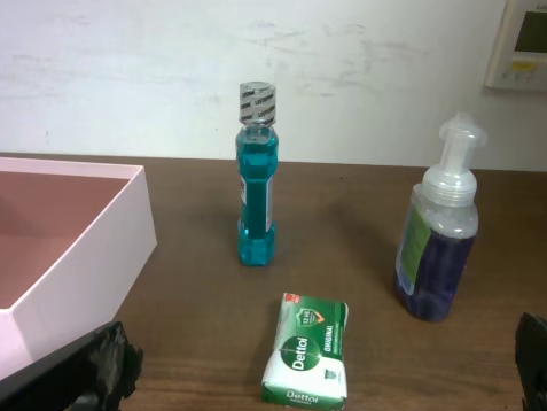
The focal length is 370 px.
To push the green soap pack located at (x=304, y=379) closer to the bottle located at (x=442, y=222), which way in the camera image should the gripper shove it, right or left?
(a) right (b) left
a

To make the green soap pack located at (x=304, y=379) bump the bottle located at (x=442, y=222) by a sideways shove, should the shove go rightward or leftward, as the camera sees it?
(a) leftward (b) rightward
b

